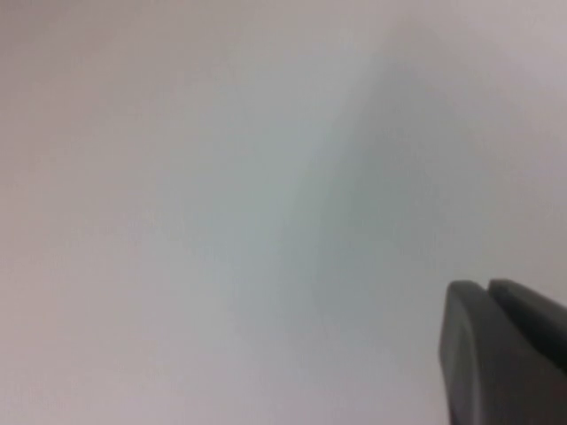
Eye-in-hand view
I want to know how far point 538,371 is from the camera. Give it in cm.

5.1 centimetres

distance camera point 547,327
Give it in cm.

8.4 centimetres

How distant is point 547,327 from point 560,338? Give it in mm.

7 millimetres

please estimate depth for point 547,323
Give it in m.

0.086 metres

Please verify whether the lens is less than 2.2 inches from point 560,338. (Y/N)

N

